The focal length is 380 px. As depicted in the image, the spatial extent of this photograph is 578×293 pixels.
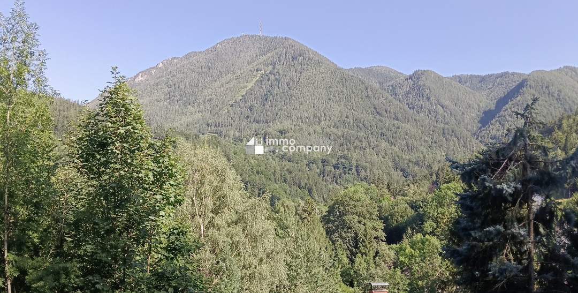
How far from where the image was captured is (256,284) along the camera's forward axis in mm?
21641

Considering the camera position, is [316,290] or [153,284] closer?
[153,284]

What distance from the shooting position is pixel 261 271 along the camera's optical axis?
22.3m

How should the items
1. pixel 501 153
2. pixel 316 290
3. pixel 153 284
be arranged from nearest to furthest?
pixel 153 284 → pixel 501 153 → pixel 316 290

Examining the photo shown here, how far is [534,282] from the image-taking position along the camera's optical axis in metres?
10.6

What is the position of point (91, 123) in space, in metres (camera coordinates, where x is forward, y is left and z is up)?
(10.41, 5.47, 0.64)

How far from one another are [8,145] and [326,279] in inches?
1238

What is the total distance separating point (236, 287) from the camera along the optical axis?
18.6m

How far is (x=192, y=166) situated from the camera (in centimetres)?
2359

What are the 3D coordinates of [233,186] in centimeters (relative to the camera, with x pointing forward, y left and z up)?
(2522, 376, -266)

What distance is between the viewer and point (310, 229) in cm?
5275

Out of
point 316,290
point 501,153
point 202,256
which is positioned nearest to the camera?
point 501,153

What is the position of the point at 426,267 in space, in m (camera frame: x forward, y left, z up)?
(34.88, -12.76, -11.19)

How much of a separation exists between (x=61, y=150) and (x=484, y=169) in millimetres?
14704

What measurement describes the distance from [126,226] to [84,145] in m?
2.47

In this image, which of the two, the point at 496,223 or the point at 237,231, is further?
the point at 237,231

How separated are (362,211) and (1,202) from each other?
180 ft

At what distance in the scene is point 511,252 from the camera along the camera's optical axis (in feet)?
37.7

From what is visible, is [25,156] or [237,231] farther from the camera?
[237,231]

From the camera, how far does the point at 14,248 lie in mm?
10172

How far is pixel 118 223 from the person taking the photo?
9805 mm

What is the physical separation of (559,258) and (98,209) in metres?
12.7

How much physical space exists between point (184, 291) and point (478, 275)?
345 inches
